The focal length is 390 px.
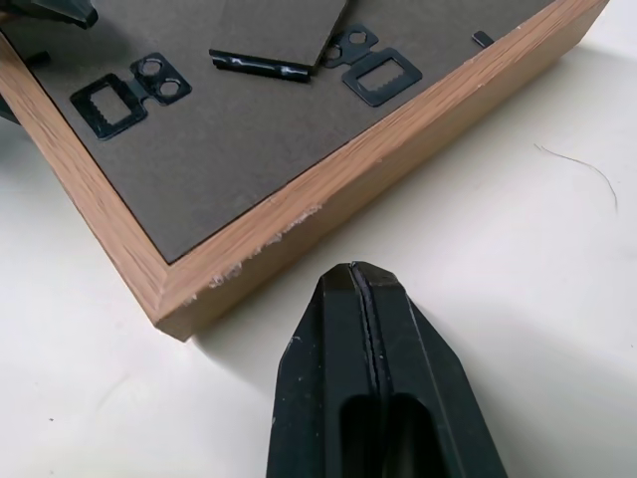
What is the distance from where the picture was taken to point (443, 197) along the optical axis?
11.5 cm

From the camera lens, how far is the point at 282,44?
11.4 centimetres

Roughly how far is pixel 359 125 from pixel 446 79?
1.11 inches

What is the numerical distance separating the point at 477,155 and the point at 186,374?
10.4 cm

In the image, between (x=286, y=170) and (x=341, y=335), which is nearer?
(x=341, y=335)

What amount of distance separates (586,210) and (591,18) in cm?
6.5

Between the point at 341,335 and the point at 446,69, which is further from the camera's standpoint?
the point at 446,69

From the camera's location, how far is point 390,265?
0.344ft

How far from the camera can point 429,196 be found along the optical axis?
0.115m

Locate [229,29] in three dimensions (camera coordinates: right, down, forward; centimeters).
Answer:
(-2.6, -6.4, 11.9)

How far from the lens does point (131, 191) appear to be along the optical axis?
0.093 metres

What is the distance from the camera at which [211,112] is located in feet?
0.349

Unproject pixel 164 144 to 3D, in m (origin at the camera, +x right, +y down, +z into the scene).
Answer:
(-0.038, -0.024, 0.099)

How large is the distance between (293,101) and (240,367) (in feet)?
0.234

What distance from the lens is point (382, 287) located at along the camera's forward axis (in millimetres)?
74

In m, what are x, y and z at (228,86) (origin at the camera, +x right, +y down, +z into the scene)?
(-0.024, -0.044, 0.112)

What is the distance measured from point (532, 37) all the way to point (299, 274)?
0.096 metres

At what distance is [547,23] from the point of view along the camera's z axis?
115 millimetres

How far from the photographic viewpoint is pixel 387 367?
61 mm

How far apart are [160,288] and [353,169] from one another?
0.049 meters
